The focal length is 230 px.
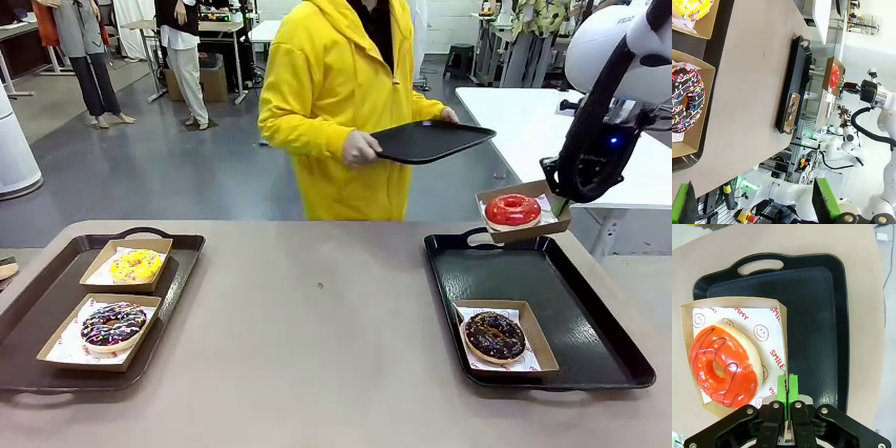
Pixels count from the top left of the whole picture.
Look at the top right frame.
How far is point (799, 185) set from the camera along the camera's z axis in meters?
1.077

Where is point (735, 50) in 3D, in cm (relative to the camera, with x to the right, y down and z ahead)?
(-10.1, -13.2, 46.8)

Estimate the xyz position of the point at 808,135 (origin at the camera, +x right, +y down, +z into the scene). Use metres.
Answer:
(0.318, 0.297, 2.869)

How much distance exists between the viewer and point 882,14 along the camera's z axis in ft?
13.826

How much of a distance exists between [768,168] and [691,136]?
2394 mm

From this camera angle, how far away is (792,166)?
258.3cm

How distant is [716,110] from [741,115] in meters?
0.120

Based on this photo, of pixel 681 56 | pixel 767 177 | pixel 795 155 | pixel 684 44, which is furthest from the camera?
pixel 795 155

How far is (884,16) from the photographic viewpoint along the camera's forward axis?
419.3 centimetres

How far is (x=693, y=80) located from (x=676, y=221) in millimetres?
243

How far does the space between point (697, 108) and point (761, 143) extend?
0.435 metres

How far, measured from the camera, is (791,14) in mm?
763

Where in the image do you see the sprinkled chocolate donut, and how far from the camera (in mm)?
(678, 99), 274 mm

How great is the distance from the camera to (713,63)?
0.374m

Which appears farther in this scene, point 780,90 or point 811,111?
point 811,111

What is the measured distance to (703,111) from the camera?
356mm

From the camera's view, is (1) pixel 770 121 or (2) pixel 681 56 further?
(1) pixel 770 121

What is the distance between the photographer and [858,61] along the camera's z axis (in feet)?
14.941
